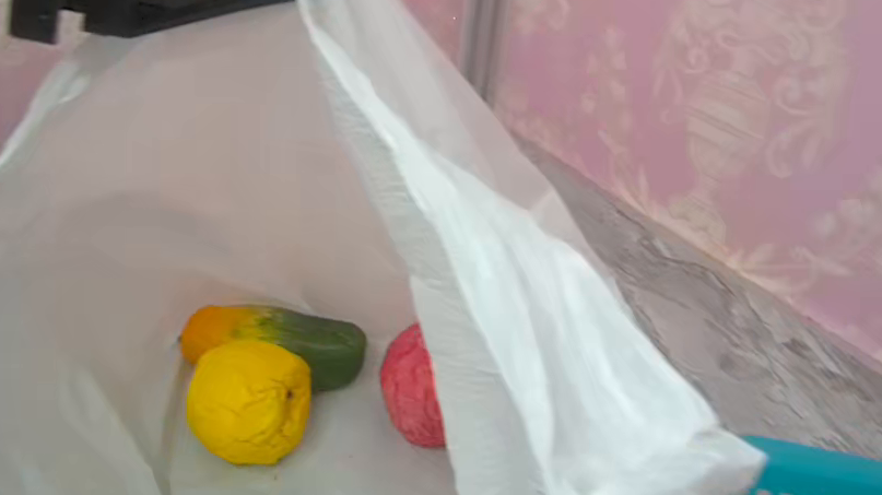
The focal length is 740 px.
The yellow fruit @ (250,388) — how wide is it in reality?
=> 7.3 centimeters
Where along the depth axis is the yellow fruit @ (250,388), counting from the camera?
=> 43.3 centimeters
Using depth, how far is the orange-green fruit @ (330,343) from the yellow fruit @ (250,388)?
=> 7.5 centimeters
